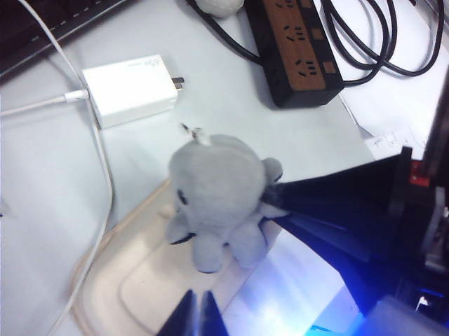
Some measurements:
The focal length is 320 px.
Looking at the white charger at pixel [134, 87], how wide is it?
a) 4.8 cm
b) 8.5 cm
a)
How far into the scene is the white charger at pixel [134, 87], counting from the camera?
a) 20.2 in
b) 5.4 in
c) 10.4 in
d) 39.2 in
c)
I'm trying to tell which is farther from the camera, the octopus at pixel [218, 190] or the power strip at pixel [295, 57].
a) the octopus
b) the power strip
b)
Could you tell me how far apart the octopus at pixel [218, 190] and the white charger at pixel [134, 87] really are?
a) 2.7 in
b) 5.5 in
b)
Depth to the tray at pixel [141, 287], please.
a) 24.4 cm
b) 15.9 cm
a)
